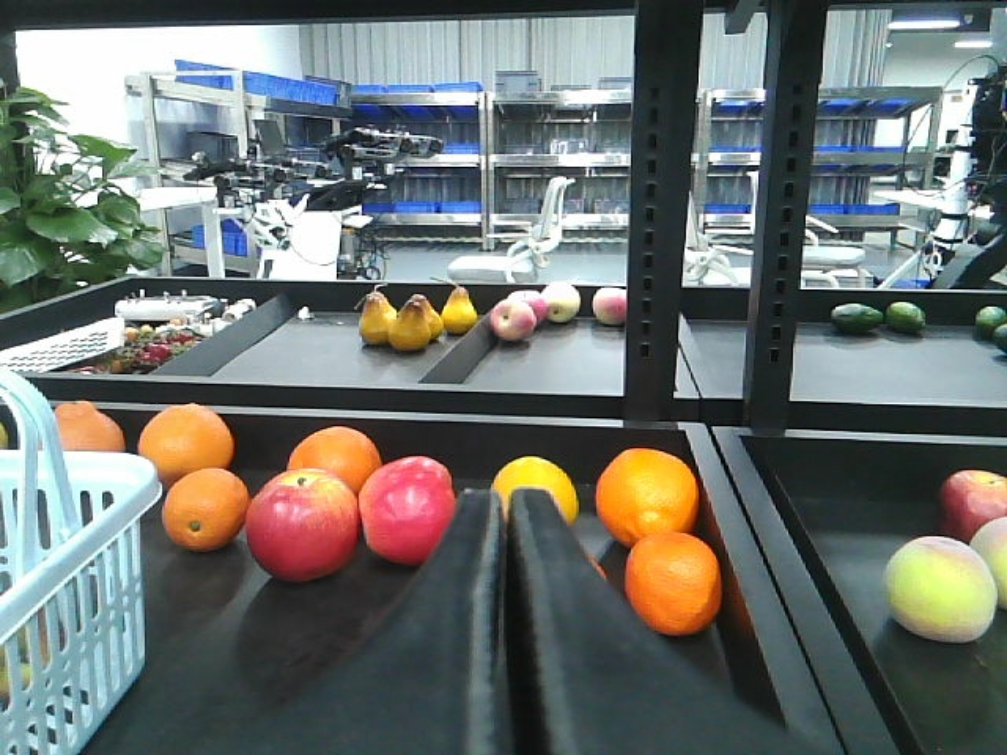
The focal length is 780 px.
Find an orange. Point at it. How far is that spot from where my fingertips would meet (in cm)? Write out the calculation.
Where the fingertips would meet: pixel (501, 549), depth ~ 12.0 cm
Orange: pixel (649, 488), depth ~ 68.5 cm
Ahead = object depth - fingertip depth = 68.5 - 12.0 = 56.5 cm
Right of the fingertips ~ 13.0 cm
Down from the fingertips ~ 8.7 cm
Total distance = sqrt(ahead**2 + right**2 + down**2) = sqrt(56.5**2 + 13.0**2 + 8.7**2) = 58.6 cm
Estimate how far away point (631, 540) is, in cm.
68.8
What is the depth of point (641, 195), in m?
0.799
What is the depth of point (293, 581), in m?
0.657
